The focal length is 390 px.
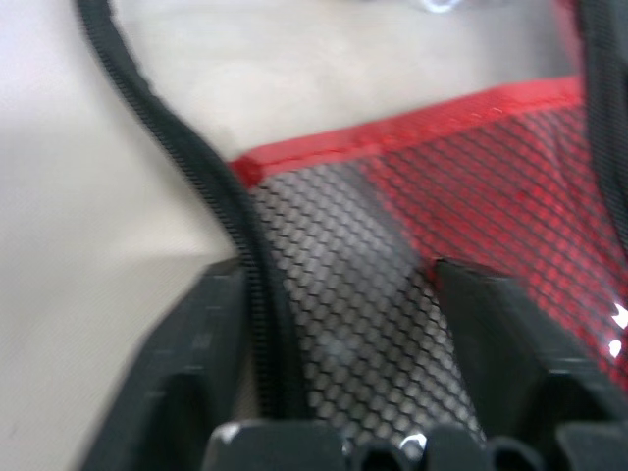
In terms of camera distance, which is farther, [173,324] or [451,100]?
[451,100]

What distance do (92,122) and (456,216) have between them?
0.342 feet

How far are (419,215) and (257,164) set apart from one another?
0.048 metres

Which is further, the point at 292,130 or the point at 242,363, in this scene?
the point at 292,130

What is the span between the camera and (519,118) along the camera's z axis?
0.404ft

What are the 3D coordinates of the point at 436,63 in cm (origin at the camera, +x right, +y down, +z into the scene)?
(4.4, -6.3, 14.0)

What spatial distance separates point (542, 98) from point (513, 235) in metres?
0.052

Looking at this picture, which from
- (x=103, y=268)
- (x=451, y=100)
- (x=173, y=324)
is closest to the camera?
(x=173, y=324)

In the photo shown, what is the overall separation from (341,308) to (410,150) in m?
0.054

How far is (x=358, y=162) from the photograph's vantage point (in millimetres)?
114

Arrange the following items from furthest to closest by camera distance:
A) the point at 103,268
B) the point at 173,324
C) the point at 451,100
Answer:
the point at 451,100, the point at 103,268, the point at 173,324

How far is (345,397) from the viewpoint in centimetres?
8.9

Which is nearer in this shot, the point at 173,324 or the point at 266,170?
the point at 173,324

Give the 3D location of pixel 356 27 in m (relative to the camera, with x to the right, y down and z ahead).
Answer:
(0.016, -0.077, 0.142)

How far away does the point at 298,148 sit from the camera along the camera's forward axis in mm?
114

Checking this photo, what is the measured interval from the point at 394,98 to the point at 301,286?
0.243 feet

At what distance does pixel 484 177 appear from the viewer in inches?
4.59

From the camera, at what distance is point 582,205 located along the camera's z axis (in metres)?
0.116

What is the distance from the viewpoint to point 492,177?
4.60 inches

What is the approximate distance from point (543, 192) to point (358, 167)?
56 millimetres

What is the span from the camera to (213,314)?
7.2 cm

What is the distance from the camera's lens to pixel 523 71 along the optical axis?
14.1 cm

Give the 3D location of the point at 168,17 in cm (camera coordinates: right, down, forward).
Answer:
(-4.7, -7.1, 12.3)
